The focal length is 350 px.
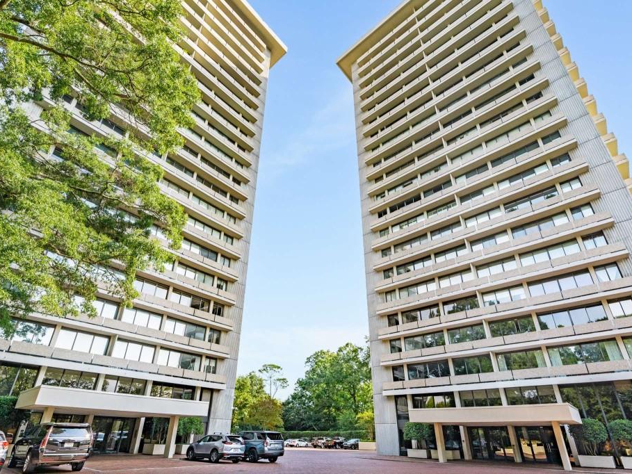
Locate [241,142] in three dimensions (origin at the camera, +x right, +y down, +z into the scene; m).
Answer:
(-8.42, -10.60, 39.47)

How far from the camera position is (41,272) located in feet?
36.0

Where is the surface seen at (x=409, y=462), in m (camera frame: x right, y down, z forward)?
(5.74, 13.99, 22.14)

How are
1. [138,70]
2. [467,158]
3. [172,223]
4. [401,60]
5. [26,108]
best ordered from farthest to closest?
[401,60], [467,158], [26,108], [172,223], [138,70]

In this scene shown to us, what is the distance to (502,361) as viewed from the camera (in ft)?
84.9

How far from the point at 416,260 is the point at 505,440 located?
1531cm

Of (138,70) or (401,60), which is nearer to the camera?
(138,70)

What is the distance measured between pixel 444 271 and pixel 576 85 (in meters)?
23.6

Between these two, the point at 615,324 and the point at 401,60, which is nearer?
the point at 615,324

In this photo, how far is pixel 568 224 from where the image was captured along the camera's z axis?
25.7 meters

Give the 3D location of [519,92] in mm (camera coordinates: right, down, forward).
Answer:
(17956, -12818, 31913)

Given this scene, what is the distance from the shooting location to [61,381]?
21004mm

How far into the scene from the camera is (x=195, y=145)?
111ft

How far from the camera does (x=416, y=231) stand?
34210 millimetres

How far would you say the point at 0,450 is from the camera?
35.3 ft

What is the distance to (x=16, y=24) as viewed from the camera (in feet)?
34.3

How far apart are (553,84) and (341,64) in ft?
102

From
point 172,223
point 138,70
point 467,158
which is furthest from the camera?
point 467,158

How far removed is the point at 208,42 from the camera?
40.1 meters

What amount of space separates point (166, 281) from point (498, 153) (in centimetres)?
2995

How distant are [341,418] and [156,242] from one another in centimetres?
4751

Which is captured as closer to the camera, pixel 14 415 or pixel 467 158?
pixel 14 415

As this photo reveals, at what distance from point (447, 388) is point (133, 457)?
21.7 m
